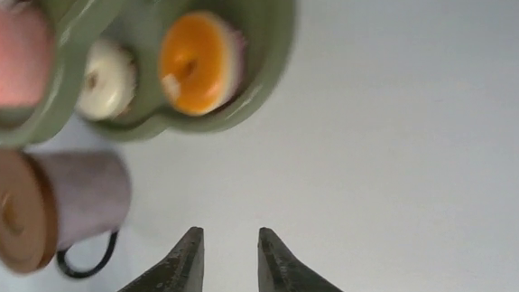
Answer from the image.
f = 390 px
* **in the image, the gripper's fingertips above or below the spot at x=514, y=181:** below
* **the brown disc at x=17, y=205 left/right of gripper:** left
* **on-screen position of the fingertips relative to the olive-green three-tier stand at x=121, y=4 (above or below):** below
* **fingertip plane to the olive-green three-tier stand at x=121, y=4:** 102 mm
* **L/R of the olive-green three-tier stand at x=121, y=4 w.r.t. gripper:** left
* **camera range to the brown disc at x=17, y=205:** 319 mm
